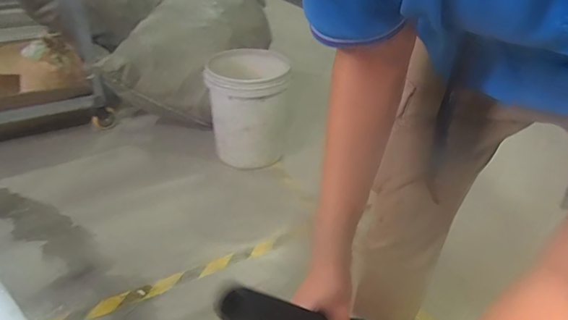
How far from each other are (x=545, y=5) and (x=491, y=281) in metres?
0.719

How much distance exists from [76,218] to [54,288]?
1.026 ft

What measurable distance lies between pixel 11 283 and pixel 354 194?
113.8 cm

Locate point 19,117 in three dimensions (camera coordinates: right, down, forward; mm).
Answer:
(-1086, -173, 1719)

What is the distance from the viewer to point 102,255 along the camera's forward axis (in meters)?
1.301

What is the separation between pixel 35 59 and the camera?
1748mm

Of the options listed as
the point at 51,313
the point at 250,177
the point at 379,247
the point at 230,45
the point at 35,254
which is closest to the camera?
the point at 379,247

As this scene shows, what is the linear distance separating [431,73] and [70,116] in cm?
169.3

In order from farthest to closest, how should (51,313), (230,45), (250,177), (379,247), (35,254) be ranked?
(230,45), (250,177), (35,254), (51,313), (379,247)

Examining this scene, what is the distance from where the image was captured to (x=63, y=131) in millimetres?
1814

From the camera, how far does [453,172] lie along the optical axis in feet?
2.019

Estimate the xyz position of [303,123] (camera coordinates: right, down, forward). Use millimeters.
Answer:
(88, -162, 1860)

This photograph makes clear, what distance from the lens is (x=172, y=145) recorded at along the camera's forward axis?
6.012 ft

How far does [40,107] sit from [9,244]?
2.268 ft

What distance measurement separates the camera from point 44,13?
2.181 meters

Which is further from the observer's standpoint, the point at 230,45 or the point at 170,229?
the point at 230,45

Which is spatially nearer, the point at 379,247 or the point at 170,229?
the point at 379,247

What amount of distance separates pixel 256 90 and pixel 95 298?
2.707 ft

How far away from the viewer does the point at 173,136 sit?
73.96 inches

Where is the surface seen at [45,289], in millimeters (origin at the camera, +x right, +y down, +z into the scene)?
(-667, 362, 1171)

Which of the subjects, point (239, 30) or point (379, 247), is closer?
point (379, 247)

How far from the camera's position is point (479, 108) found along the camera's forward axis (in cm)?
54.9

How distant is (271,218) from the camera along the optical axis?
153.1 cm
